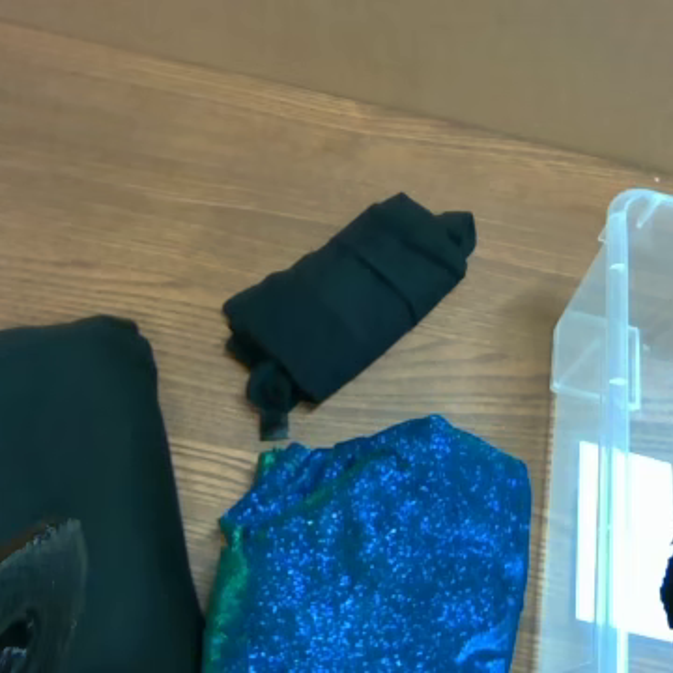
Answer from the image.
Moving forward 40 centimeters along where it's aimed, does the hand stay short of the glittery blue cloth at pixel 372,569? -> no
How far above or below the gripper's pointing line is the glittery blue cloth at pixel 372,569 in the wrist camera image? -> Target offset 17.9 centimeters down.
